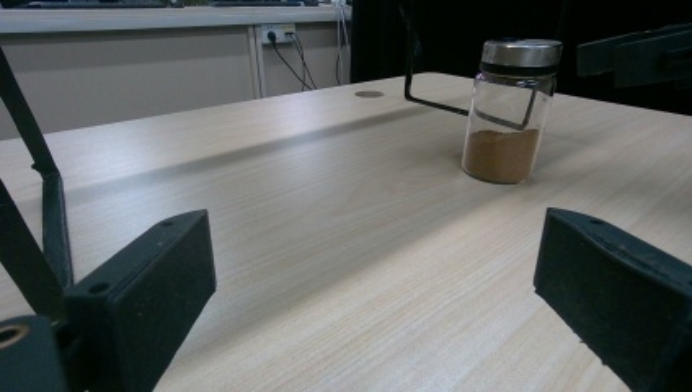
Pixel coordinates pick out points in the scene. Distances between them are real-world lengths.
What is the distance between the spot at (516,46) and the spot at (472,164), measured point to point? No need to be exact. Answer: ~10 centimeters
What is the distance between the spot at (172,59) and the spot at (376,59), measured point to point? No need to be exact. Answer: ~86 centimeters
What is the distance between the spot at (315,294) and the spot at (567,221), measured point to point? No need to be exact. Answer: ~13 centimeters
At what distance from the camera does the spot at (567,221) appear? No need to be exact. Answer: ~8 centimeters
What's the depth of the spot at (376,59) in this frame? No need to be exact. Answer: ~157 centimeters
